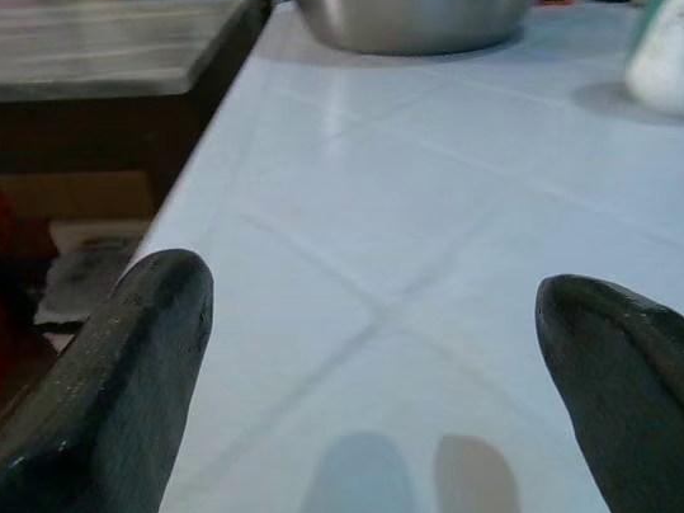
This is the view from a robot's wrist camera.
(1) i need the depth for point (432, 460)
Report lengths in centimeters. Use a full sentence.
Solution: The range from the camera to point (432, 460) is 13.8 cm.
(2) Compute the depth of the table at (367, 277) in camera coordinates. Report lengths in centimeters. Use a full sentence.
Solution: Relative to the camera, the table at (367, 277) sits at a depth of 19.8 cm.
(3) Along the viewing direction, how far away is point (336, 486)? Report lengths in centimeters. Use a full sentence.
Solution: In camera coordinates, point (336, 486) has a depth of 13.3 cm.
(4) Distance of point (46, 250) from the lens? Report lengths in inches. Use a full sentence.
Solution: Point (46, 250) appears at a camera distance of 43.2 in.
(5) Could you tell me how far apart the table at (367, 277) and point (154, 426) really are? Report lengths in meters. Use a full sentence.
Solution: The table at (367, 277) and point (154, 426) sit about 0.131 m from each other.
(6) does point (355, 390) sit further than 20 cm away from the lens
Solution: No.
